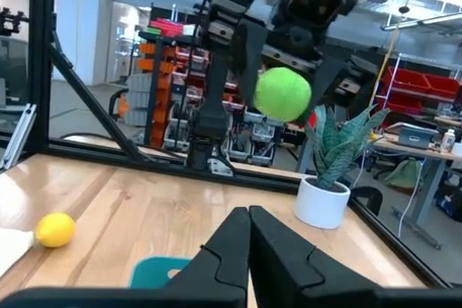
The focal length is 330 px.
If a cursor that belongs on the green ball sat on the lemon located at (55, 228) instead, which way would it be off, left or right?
left
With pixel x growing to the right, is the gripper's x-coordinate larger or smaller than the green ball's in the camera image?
smaller
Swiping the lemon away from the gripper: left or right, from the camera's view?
left
